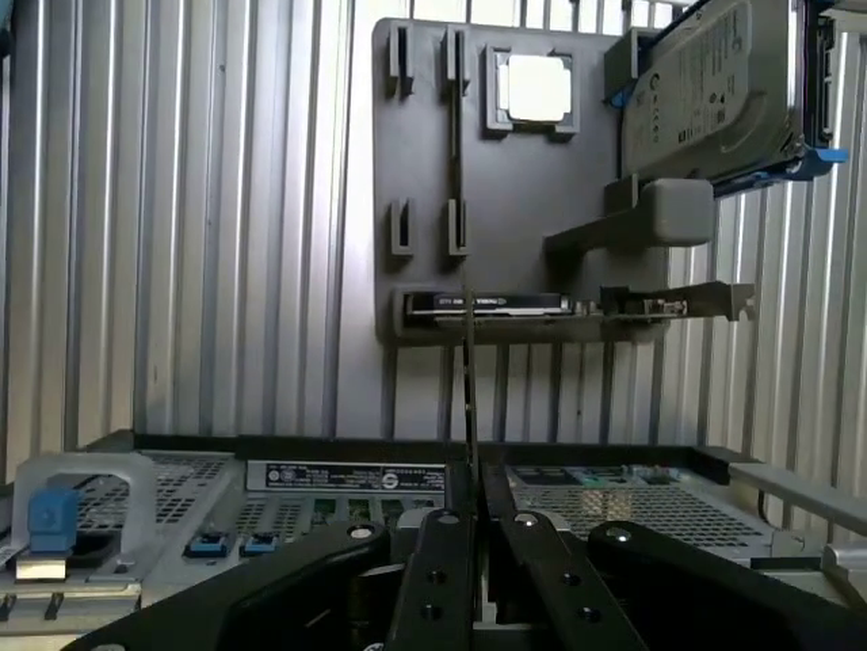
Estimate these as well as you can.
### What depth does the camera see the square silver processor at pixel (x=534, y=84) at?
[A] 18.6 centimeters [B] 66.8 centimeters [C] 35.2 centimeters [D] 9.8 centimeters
C

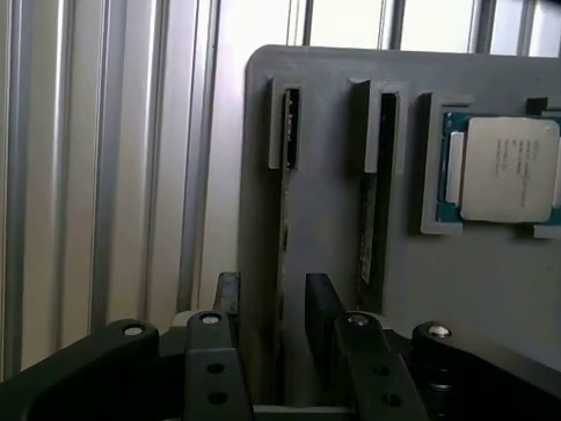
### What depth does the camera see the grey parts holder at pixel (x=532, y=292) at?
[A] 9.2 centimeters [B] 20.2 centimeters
B

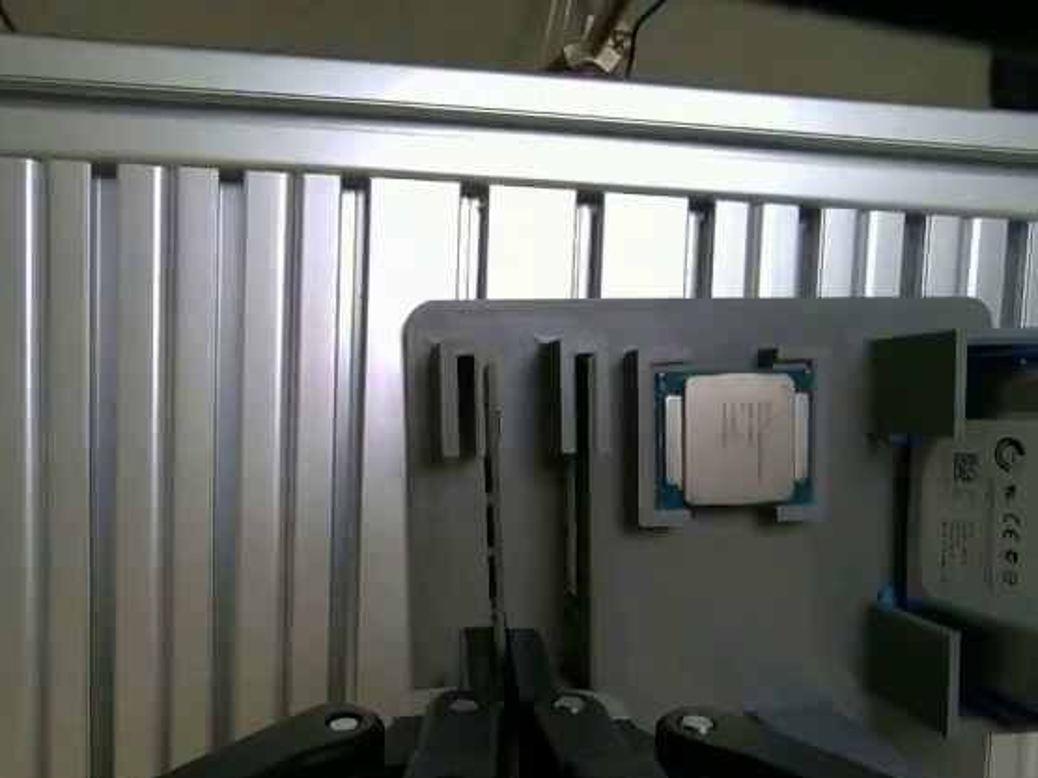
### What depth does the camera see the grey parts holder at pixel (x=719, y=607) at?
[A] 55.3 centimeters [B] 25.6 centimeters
B

